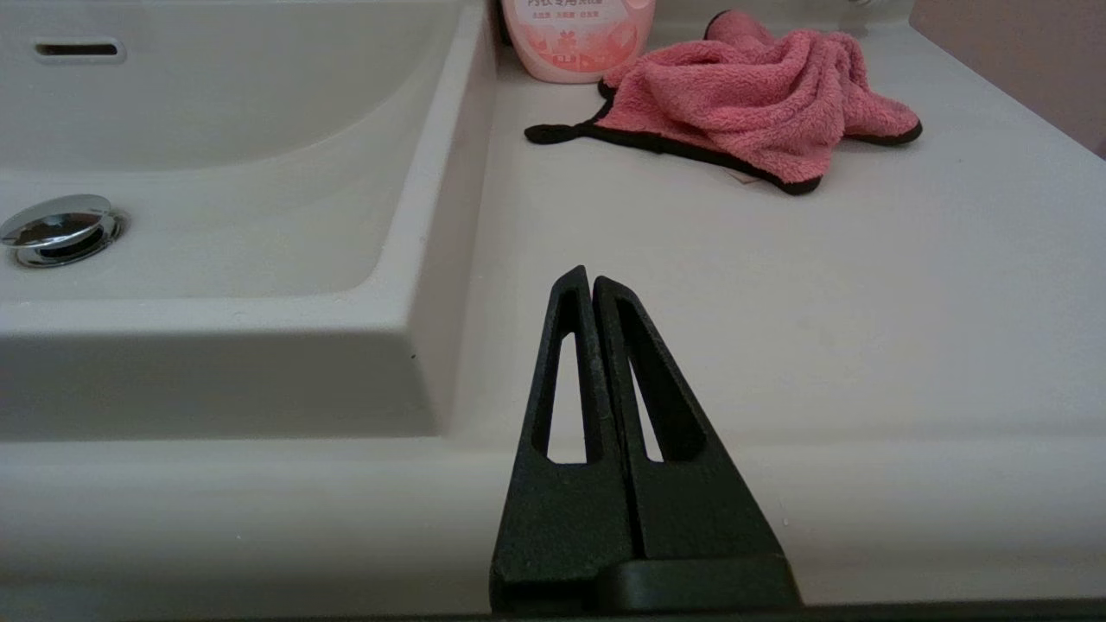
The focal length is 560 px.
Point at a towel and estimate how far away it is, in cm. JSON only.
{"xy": [760, 98], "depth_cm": 30.0}
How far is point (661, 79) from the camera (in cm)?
32.4
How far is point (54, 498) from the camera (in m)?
0.178
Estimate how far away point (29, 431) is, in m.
0.187
